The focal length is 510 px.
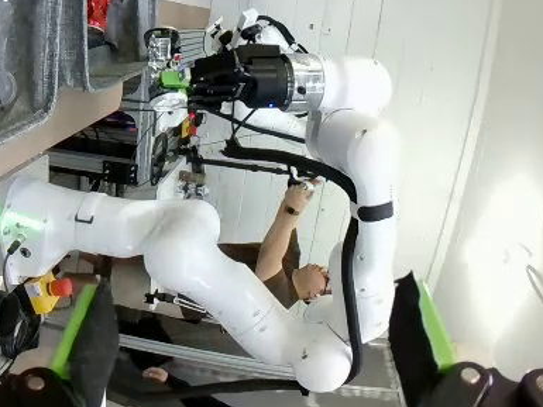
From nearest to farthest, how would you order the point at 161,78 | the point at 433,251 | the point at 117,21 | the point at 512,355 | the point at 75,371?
1. the point at 75,371
2. the point at 161,78
3. the point at 117,21
4. the point at 512,355
5. the point at 433,251

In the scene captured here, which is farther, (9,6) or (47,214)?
(47,214)

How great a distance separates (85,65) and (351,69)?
1.272ft

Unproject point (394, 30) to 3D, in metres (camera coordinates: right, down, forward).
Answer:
(0.892, -1.214, 3.438)

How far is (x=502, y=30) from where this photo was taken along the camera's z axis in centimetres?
326.8

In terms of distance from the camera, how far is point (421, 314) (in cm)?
12.2

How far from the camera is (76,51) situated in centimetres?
60.7

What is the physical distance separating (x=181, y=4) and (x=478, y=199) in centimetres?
245.3

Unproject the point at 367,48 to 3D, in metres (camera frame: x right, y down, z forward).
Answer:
(0.698, -1.091, 3.497)

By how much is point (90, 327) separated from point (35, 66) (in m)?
0.503

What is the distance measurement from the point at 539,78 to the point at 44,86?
298.0 centimetres

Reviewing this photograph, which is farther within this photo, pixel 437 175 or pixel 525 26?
pixel 437 175

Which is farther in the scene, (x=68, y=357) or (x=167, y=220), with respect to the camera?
(x=167, y=220)

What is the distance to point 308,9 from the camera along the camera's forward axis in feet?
11.215

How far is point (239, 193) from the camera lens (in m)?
3.836

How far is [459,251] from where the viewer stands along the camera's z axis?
3.644 meters

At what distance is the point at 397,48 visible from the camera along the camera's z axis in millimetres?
3482

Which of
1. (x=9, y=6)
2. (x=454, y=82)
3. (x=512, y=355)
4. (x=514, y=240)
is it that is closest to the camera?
(x=9, y=6)

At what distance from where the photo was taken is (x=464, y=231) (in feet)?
11.785

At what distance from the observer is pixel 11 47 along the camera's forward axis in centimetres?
51.2

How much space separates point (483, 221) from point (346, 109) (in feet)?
9.583

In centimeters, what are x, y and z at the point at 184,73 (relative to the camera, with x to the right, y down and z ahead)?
(-11.6, -17.3, 66.2)

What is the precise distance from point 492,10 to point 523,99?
33.53 inches
